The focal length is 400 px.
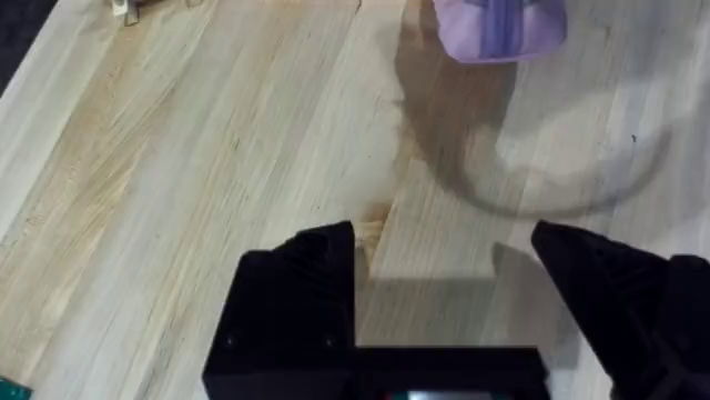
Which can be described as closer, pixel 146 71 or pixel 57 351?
pixel 57 351

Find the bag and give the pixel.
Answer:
[500,27]

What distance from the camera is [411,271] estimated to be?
12.04 inches

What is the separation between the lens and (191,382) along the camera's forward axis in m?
0.307

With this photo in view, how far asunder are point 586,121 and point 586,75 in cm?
4.1

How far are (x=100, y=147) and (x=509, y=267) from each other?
369 mm

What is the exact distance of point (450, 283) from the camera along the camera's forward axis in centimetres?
30.0

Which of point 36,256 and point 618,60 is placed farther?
point 36,256

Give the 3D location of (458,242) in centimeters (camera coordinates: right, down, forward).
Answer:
(8.1, 2.9, 30.6)

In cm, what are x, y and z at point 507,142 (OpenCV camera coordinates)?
(12.4, -4.9, 32.1)

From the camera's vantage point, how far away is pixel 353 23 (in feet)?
1.208

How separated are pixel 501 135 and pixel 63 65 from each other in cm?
42.2

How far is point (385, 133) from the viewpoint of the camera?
0.337 m

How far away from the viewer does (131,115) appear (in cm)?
37.6

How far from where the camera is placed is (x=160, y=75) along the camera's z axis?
38.3 cm

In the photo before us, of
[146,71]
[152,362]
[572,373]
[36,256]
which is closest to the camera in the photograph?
[572,373]

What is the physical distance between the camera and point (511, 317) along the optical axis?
288 millimetres

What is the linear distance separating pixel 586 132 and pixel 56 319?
1.489 feet
